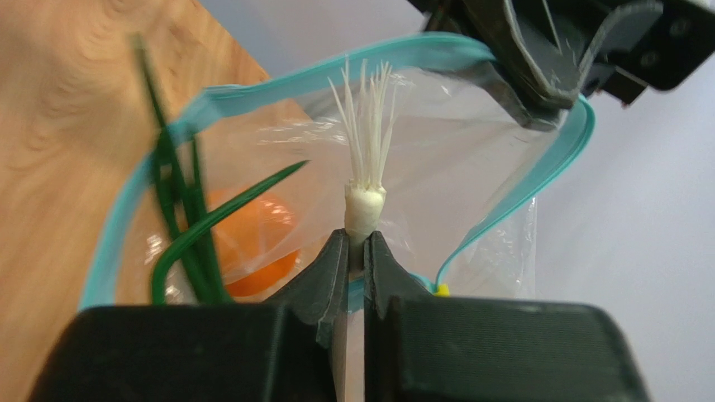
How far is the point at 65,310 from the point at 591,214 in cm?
40.0

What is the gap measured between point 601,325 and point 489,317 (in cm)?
1.0

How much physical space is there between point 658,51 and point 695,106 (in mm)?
194

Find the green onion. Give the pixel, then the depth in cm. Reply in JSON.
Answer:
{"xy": [365, 205], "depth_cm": 12.7}

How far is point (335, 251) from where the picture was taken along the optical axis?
120mm

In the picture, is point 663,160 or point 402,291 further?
point 663,160

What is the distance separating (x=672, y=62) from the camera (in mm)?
196

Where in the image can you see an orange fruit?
(256,243)

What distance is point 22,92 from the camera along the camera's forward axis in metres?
0.220

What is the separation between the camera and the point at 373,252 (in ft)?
0.383

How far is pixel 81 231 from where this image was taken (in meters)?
0.211

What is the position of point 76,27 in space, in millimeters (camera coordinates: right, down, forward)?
(-216, -135, 278)

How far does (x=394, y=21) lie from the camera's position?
582 millimetres

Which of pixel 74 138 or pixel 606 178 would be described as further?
pixel 606 178

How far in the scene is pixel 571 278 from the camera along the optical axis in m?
0.311

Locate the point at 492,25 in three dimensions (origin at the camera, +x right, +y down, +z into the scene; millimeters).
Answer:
(50, -62, 128)

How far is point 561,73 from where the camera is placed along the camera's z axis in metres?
0.113

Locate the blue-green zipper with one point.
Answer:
(276, 84)

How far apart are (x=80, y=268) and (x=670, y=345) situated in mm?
392

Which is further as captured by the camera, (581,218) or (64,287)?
(581,218)
